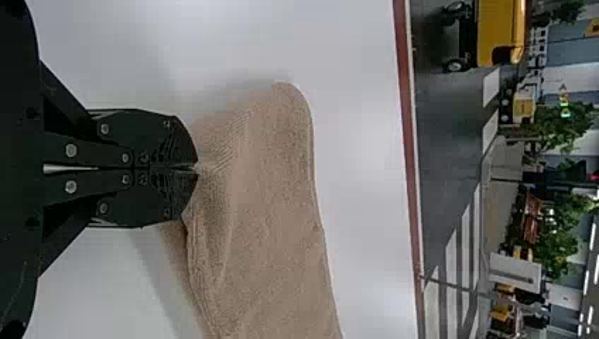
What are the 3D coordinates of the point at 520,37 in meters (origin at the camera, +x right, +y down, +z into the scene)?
(2.269, -1.345, 3.109)

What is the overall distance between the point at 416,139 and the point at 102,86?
317.2 centimetres

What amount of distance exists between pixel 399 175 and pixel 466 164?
16.510 ft

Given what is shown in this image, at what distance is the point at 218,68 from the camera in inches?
10.73

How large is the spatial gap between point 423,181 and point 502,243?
6791mm

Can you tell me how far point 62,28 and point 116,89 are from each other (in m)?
0.044

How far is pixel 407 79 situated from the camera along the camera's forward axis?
281.6 centimetres

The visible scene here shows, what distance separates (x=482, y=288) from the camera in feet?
20.722

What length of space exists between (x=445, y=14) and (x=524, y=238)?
7.804 meters

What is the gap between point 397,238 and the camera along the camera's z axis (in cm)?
60.2

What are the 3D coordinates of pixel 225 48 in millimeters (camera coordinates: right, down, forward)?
(-67, -108, 274)

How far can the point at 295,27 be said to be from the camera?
1.114 ft

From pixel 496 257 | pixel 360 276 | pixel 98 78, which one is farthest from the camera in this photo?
pixel 496 257

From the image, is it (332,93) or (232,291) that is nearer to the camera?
(232,291)

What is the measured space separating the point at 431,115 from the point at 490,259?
4.858 metres

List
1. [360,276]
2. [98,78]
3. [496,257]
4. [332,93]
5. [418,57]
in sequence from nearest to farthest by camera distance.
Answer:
[98,78], [332,93], [360,276], [418,57], [496,257]

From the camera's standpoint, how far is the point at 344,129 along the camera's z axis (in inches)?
17.03

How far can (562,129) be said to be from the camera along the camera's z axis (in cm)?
708.1

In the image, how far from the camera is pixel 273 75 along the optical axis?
0.324 metres

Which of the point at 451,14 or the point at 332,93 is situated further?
the point at 451,14

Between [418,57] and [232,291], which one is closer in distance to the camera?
[232,291]

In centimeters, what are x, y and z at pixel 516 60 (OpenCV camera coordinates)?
(233.3, -116.7, 326.0)

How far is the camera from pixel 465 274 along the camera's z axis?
205.72 inches
